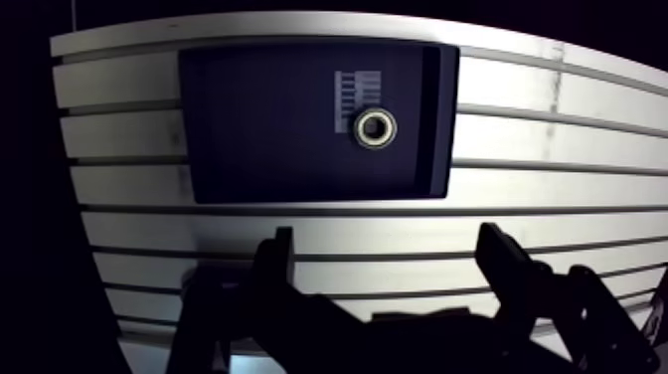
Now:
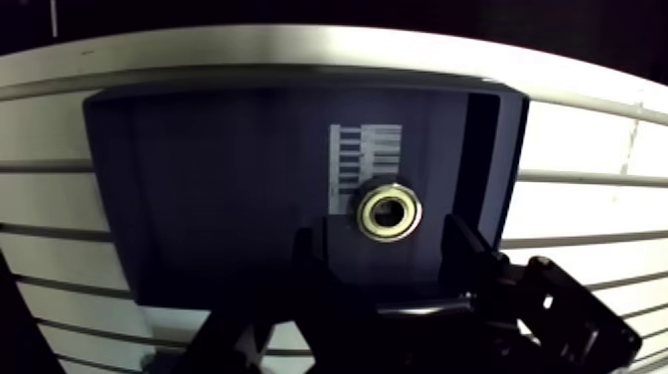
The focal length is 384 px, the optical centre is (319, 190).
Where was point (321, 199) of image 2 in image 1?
[330, 121]
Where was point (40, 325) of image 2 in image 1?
[95, 254]
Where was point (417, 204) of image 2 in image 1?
[394, 122]
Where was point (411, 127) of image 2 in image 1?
[386, 72]
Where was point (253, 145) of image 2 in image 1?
[286, 85]
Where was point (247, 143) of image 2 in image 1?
[282, 84]
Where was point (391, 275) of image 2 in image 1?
[380, 181]
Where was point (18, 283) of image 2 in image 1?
[83, 214]
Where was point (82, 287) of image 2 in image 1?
[143, 208]
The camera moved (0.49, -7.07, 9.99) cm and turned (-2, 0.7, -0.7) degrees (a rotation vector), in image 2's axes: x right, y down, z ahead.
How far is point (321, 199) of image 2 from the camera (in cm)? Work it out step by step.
In image 1: (330, 121)
Lens distortion: small
With the camera's turn undone = (330, 121) rotated by (2, -0.7, 0.7) degrees = (326, 107)
Disparity in y = 107 - 199 = -92 px
Pixels from centre = 107 - 190 = -83 px
Depth = (focal length * move down - pixels from centre * move ahead) / disparity = (384 * (-7.07) - (-83) * 9.99) / (-92) = (-2714.88 - (-829.17)) / (-92) = -1885.71 / (-92) = 20.5 cm
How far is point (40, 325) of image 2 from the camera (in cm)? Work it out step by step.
In image 1: (95, 254)
Lens distortion: too large to triangulate
Depth by eye ≈ 26.3 cm
